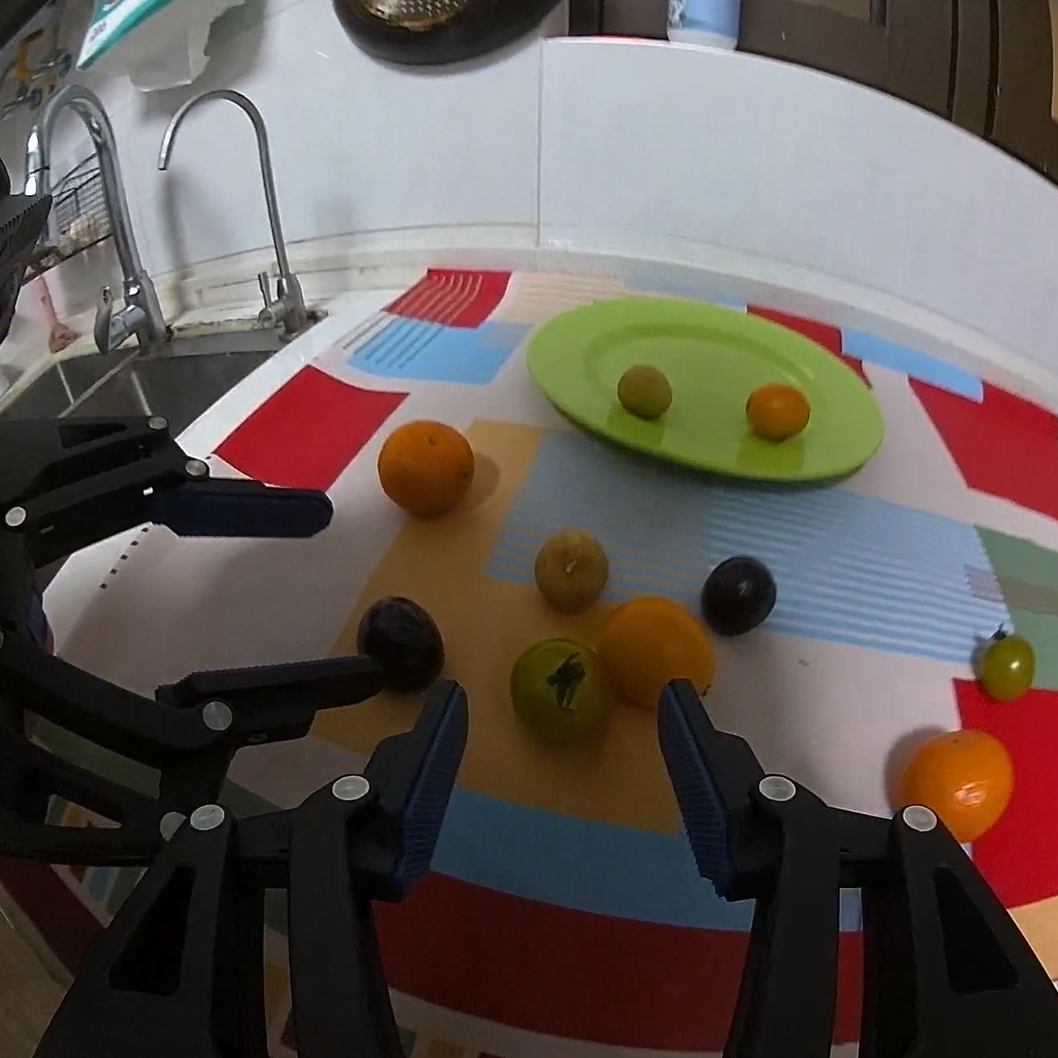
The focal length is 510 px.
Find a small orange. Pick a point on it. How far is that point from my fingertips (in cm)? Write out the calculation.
Where the fingertips would meet: pixel (566, 695), depth ≈ 12.9 cm
Small orange: pixel (424, 463), depth ≈ 19.0 cm
Ahead = object depth - fingertip depth = 19.0 - 12.9 = 6.1 cm
Right of the fingertips ≈ -5.5 cm
Down from the fingertips ≈ -7.2 cm
Straight-line distance = √(ahead² + right² + down²) = √(6.1² + (-5.5)² + (-7.2)²) = 10.9 cm
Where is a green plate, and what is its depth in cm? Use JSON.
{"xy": [712, 352], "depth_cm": 31.8}
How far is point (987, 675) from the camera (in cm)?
14.8
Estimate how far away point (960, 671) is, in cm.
15.9
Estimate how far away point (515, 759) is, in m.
0.142
